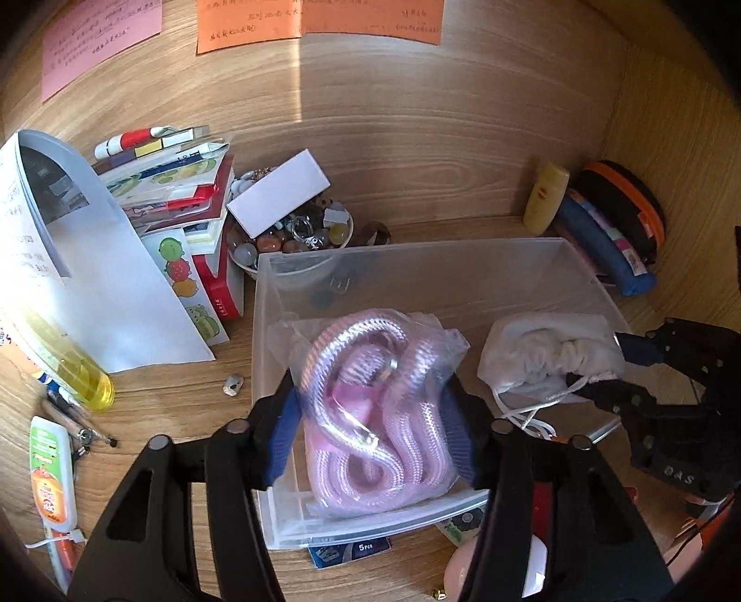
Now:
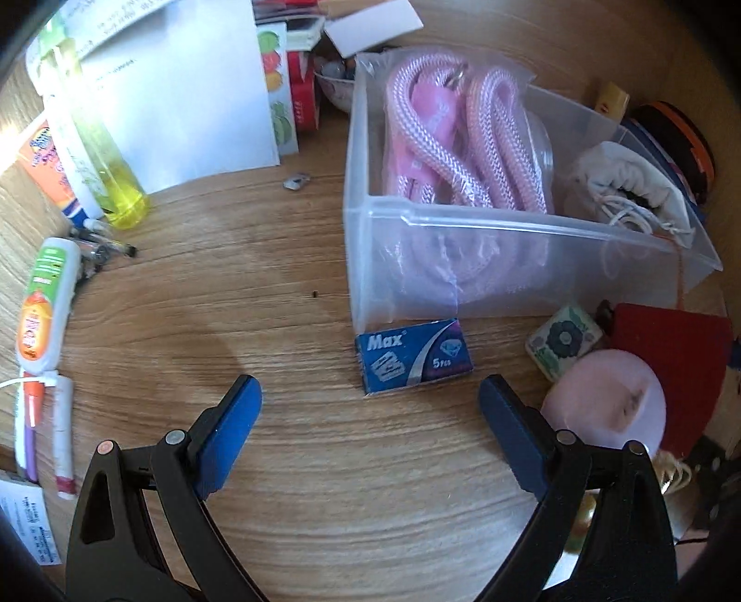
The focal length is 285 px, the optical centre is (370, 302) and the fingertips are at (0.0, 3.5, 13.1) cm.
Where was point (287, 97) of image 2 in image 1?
[205, 298]
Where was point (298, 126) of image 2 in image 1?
[224, 318]
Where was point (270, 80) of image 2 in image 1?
[184, 287]
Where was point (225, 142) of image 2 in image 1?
[158, 342]
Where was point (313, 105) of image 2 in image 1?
[232, 299]
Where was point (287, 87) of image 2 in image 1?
[202, 289]
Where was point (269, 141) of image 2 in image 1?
[199, 343]
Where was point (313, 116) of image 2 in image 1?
[235, 308]
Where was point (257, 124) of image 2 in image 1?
[182, 331]
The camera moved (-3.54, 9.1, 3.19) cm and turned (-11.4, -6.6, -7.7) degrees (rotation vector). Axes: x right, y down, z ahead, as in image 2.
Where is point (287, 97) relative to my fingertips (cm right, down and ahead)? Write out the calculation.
Same point in image 1: (205, 298)
Lens distortion: too large to triangulate
Estimated depth ≈ 15.6 cm
Right of the camera ≈ -5.8 cm
Down from the camera ≈ -14.5 cm
From the fingertips = (right, down, depth) - fingertips = (-5.8, -14.5, 15.6) - (0.0, 3.5, 13.1) = (-5.8, -18.0, 2.5) cm
If I closed now, would that point be between the fingertips? no
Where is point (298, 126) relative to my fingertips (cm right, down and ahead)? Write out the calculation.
Same point in image 1: (224, 318)
Lens distortion: too large to triangulate
Estimated depth ≈ 18.7 cm
Right of the camera ≈ -5.6 cm
Down from the camera ≈ -13.8 cm
From the fingertips = (right, down, depth) - fingertips = (-5.6, -13.8, 18.7) - (0.0, 3.5, 13.1) = (-5.6, -17.3, 5.6) cm
If I closed now, would that point be between the fingertips? no
